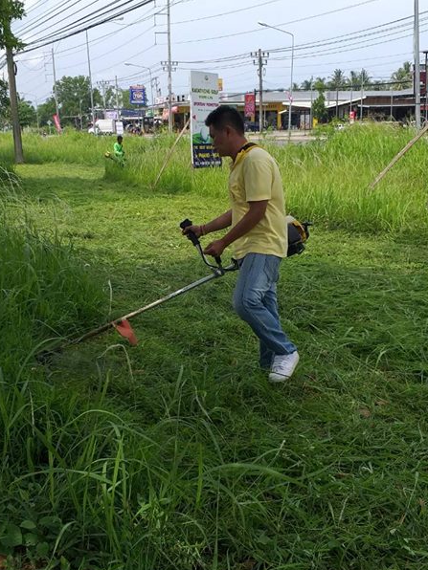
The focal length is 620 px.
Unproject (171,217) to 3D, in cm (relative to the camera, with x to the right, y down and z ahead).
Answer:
(-64, -101, 933)

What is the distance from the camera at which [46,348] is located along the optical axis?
3589 millimetres

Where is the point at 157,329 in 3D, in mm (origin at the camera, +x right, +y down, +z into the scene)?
(-405, 318, 4438)

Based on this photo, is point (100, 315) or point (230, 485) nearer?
point (230, 485)

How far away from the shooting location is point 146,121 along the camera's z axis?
65160 millimetres

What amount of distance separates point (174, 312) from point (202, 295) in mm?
552

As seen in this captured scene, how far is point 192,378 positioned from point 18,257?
1.77m

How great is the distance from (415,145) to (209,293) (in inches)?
241

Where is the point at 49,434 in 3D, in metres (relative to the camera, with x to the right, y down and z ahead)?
(-0.66, 0.60, 2.47)

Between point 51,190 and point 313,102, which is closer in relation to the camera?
point 51,190

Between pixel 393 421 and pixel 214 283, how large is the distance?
9.16 feet

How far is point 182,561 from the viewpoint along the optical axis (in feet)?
6.96

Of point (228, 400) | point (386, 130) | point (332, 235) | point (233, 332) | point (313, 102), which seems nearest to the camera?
point (228, 400)

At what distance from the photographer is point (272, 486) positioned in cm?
253

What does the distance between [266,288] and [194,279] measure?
2.43 meters

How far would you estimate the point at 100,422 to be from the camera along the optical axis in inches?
107

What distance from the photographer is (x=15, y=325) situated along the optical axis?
358 cm

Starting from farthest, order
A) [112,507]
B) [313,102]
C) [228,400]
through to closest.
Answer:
1. [313,102]
2. [228,400]
3. [112,507]

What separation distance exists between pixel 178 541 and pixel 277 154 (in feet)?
35.9

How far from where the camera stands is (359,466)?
110 inches

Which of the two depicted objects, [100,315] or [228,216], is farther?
[100,315]

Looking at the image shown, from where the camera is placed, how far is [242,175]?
342 centimetres

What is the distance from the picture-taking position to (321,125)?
1274cm
